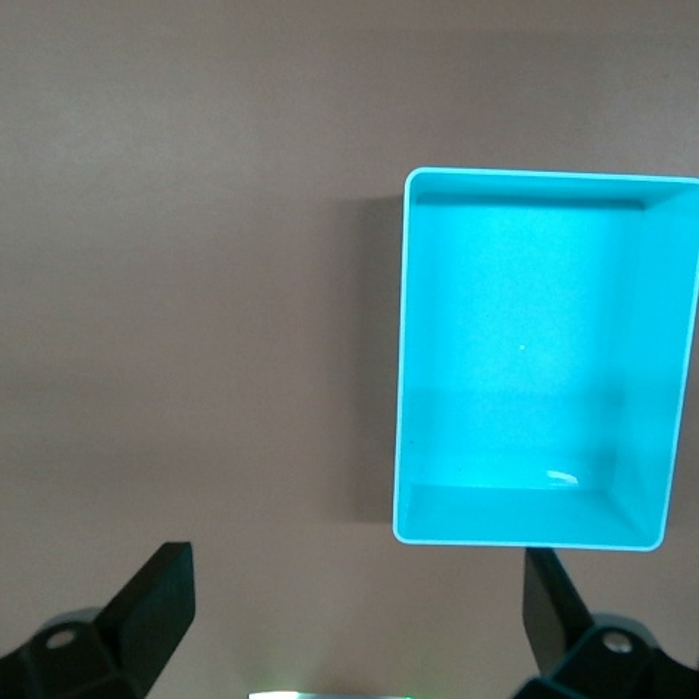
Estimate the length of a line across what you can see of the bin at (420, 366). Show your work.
Actual size ~ 25.5 cm
Edge pixels: (400, 355), (688, 365)
Size in pixels = sqrt((688 - 400)**2 + (365 - 355)**2) = 288 px
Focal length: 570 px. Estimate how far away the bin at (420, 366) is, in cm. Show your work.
Depth = focal length * actual size / size in pixels = 570 * 25.5 / 288 = 50.5 cm
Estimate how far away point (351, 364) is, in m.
0.56
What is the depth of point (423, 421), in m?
0.57
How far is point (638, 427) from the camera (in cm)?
52.9
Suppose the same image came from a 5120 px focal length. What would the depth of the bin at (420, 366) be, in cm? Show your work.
Depth = focal length * actual size / size in pixels = 5120 * 25.5 / 288 = 453.3 cm
